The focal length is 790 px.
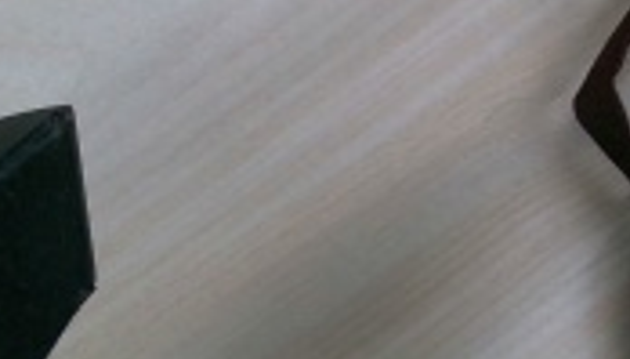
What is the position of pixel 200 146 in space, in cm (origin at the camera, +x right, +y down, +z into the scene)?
(-2.2, -0.7, 16.4)

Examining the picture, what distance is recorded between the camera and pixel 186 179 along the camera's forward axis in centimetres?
16.3

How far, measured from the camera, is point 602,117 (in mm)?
151

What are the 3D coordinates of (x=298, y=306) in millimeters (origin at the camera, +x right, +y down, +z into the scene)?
(-3, 25, 159)

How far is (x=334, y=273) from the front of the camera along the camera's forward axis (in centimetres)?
16.0

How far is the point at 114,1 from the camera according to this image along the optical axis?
6.61 inches

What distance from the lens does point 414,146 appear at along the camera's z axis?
0.537 ft

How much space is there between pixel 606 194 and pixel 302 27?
0.074 meters

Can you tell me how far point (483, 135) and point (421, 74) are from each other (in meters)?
0.019

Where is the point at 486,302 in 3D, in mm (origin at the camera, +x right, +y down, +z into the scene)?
(35, 25, 159)

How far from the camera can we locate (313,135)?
164mm

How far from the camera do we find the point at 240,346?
6.21 inches

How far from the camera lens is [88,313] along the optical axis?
0.159 m

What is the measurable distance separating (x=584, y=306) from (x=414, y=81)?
0.059 meters

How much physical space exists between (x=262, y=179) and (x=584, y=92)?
68mm

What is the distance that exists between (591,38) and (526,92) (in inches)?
0.80

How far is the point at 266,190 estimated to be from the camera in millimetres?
162

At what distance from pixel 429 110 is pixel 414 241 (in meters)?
0.028
